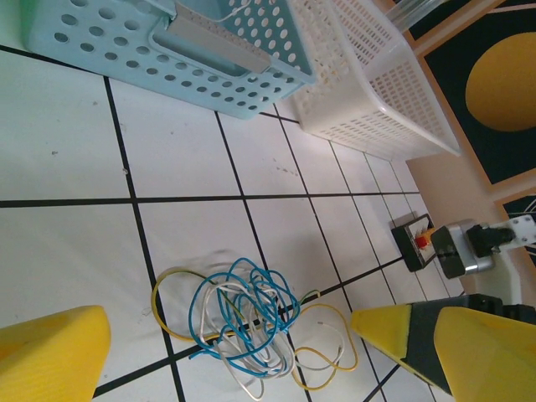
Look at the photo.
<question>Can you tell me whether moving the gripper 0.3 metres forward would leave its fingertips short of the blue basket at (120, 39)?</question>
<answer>no</answer>
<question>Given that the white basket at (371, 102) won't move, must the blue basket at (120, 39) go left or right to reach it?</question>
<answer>right</answer>
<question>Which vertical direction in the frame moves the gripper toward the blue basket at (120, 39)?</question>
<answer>up</answer>
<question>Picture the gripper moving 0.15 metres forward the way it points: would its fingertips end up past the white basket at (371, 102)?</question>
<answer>no</answer>
